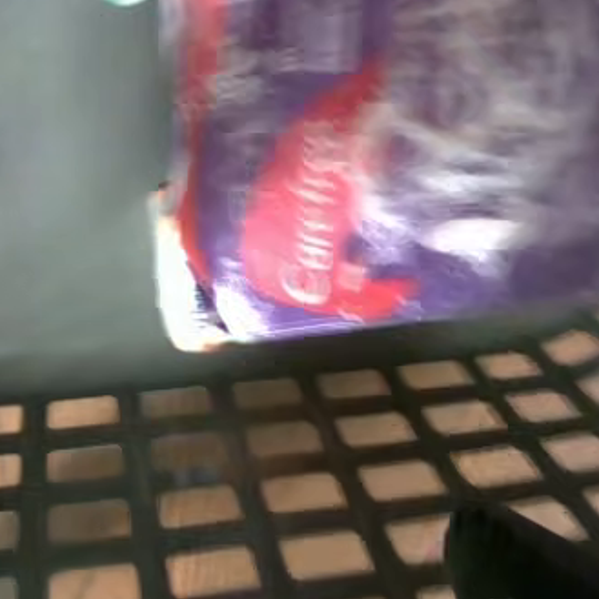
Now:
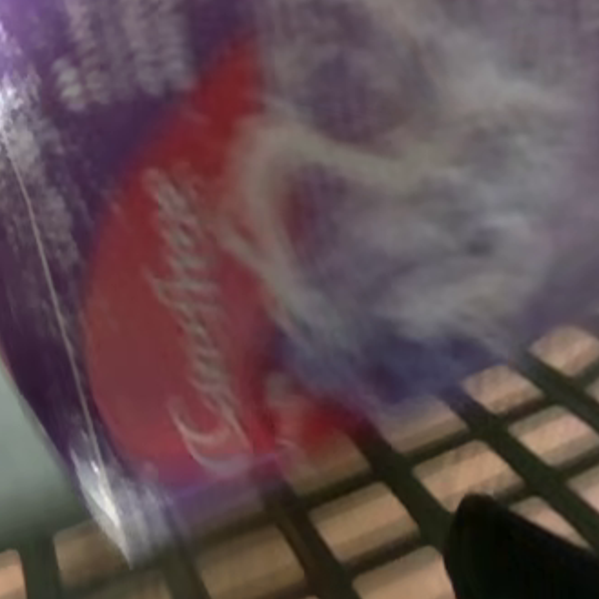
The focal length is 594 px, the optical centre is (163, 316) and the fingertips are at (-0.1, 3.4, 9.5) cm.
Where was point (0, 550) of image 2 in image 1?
[100, 395]
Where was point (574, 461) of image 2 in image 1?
[551, 422]
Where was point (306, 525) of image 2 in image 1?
[332, 426]
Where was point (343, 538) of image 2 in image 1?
[357, 440]
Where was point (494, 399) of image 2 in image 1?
[500, 372]
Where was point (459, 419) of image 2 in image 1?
[468, 374]
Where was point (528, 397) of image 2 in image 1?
[526, 374]
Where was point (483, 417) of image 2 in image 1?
[487, 379]
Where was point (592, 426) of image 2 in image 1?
[573, 405]
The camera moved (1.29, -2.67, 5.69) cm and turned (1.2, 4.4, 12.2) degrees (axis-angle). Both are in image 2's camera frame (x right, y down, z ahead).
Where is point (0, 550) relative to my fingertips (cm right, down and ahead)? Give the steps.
In image 1: (100, 395)
Lens distortion: small
Corrected for the turn = (100, 395) rotated by (-1.2, -4.4, -12.2) degrees = (73, 425)
Disparity in y = 425 - 550 = -125 px
Pixels from centre = 425 - 316 = 109 px
Depth = (focal length · move down - pixels from centre · move ahead) / disparity = (594 · (-2.67) - 109 · 5.69) / (-125) = (-1585.98 - 620.21) / (-125) = -2206.19 / (-125) = 17.6 cm
Right of the camera = (x - centre x) · depth / focal length = (0 - 163) · 17.6 / 594 = -4.8 cm
Down from the camera = (y - centre y) · depth / focal length = (550 - 316) · 17.6 / 594 = 6.9 cm
Offset = (right, down, depth) - fingertips = (-4.8, 6.9, 17.6) - (-0.1, 3.4, 9.5) = (-4.7, 3.5, 8.1) cm
Is that point where the fingertips would close? no
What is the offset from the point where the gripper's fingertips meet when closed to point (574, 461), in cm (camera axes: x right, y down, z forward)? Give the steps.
In image 1: (551, 422)
Lens distortion: small
Corrected for the turn = (551, 422) rotated by (-1.2, -4.4, -12.2) degrees = (504, 353)
Disparity in y = 353 - 461 = -108 px
Pixels from centre = 353 - 316 = 37 px
Depth = (focal length · move down - pixels from centre · move ahead) / disparity = (594 · (-2.67) - 37 · 5.69) / (-108) = (-1585.98 - 210.53) / (-108) = -1796.51 / (-108) = 16.6 cm
Right of the camera ≈ 11.6 cm
Down from the camera ≈ 4.2 cm
Offset = (right, down, depth) - fingertips = (11.6, 4.2, 16.6) - (-0.1, 3.4, 9.5) = (11.7, 0.8, 7.1) cm
Is that point where the fingertips would close? no
